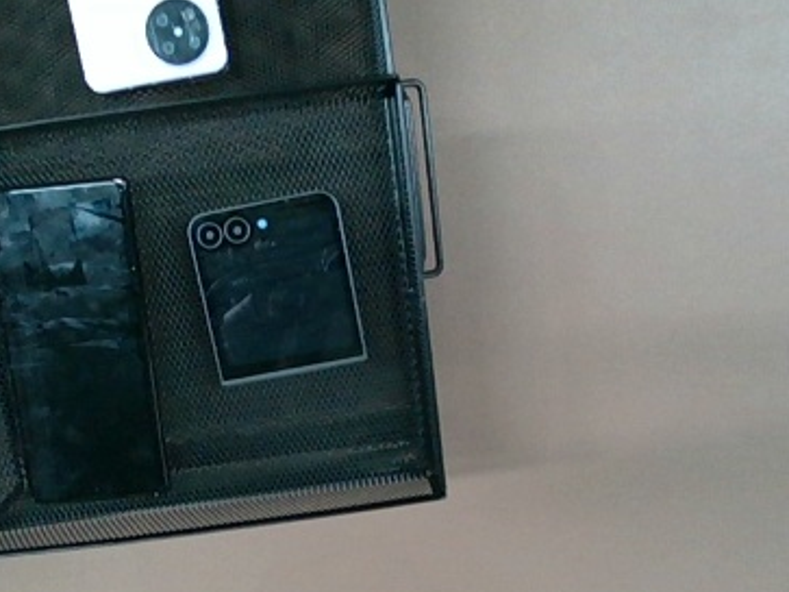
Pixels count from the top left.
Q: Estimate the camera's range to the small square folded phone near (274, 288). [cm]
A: 39.7 cm.
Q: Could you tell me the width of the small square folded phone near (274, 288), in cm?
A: 7.1 cm.
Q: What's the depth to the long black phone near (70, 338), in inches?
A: 15.9 in.
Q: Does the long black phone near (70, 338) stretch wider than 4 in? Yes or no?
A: No.
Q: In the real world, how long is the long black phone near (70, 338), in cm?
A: 15.1 cm.
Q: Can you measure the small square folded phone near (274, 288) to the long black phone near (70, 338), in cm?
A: 10.2 cm.
